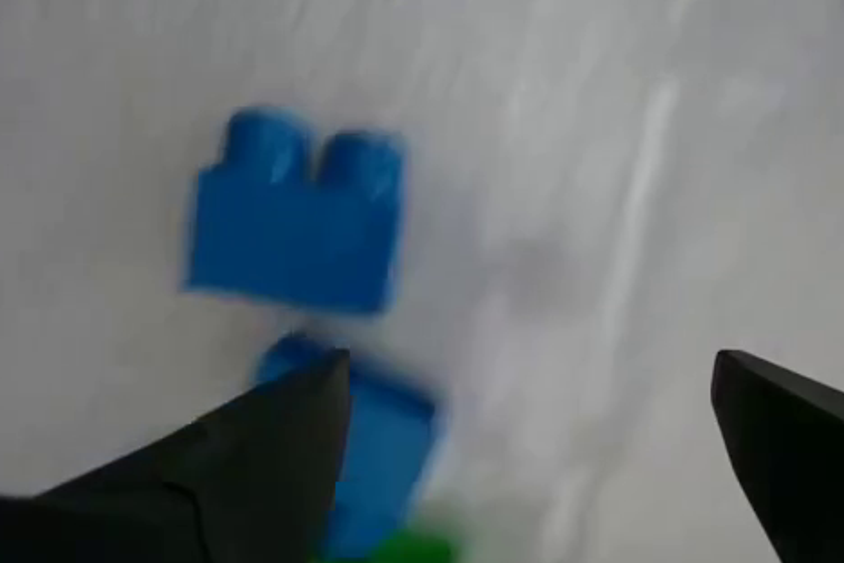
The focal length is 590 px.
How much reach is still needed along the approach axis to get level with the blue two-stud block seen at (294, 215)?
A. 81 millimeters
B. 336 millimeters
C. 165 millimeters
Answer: A
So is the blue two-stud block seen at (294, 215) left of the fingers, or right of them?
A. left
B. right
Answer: A
